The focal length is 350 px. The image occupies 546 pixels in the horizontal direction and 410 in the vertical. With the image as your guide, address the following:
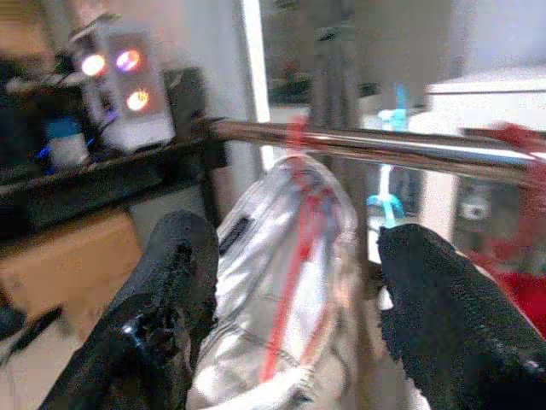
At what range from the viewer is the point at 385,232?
0.101m

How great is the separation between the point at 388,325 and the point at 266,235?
0.299 meters

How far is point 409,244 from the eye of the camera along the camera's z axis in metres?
0.088

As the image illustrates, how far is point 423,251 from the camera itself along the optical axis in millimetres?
82

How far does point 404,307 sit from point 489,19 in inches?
43.41

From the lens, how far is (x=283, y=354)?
0.413m

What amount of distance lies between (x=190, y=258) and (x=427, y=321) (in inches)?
2.11

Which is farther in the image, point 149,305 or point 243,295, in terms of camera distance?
point 243,295

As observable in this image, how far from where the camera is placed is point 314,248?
420 mm

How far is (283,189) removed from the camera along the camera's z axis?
1.279 ft

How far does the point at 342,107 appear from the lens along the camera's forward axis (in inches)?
40.27

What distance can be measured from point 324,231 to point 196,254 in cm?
34.5

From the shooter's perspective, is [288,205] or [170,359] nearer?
[170,359]

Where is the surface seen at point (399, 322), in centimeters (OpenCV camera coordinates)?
(3.2, 3.0, 8.8)

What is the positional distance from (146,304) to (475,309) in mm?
60

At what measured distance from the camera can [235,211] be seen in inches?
15.05

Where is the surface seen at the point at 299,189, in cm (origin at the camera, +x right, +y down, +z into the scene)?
(3.2, -1.5, 39.6)

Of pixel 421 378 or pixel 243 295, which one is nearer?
pixel 421 378

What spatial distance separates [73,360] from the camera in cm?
6.1

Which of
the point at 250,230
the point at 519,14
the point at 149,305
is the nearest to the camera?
the point at 149,305

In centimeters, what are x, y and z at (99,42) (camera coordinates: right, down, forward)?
(-53.3, -49.7, 107.7)

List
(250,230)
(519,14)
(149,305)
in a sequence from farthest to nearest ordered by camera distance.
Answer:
(519,14), (250,230), (149,305)
